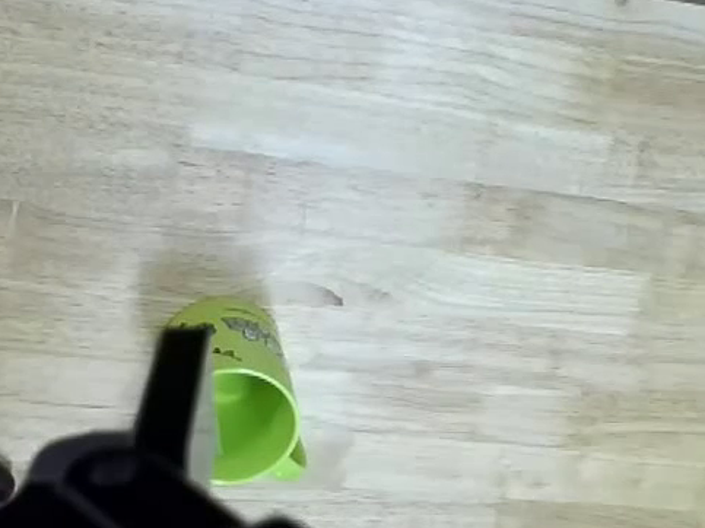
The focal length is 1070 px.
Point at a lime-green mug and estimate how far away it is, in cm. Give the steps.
Position in the image: (270, 435)
Edge pixels: (215, 297), (263, 476)
Size in pixels = sqrt((263 - 215)^2 + (476 - 297)^2) = 185 px
Actual size: about 12.3 cm
Depth = focal length * actual size / size in pixels = 1070 * 12.3 / 185 = 71.1 cm
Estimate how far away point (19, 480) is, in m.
0.762
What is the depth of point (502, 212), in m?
0.729
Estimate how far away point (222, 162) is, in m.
0.685
